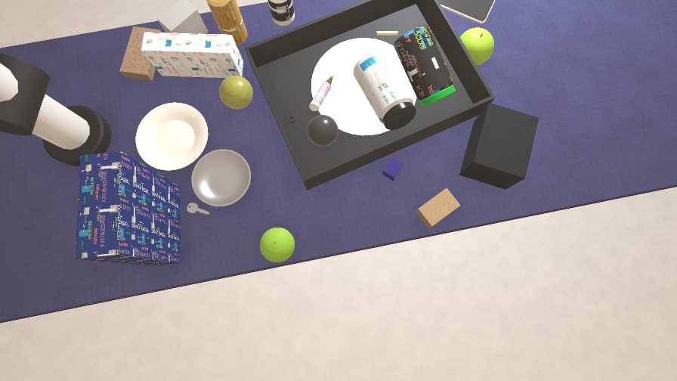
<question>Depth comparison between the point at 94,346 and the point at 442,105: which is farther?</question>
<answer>point at 94,346</answer>
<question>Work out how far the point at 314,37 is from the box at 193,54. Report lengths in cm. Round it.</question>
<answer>25</answer>
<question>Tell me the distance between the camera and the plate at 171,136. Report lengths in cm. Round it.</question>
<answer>82</answer>
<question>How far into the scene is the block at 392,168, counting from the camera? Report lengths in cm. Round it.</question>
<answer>79</answer>
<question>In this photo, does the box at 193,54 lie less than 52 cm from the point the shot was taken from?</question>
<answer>No.</answer>
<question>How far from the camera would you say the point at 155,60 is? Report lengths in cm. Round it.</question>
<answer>80</answer>
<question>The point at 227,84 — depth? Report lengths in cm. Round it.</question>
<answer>78</answer>
